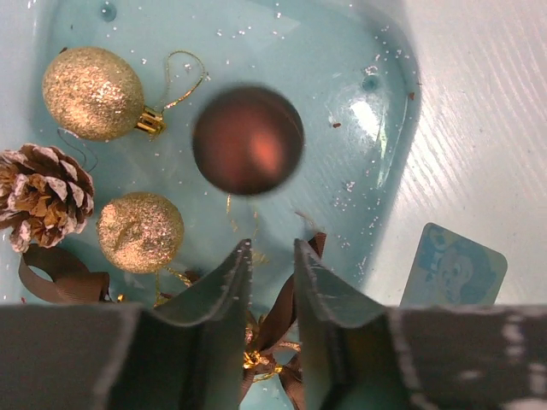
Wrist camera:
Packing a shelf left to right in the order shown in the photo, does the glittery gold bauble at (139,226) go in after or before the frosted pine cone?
After.
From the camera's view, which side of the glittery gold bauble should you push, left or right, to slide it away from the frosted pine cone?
Left.
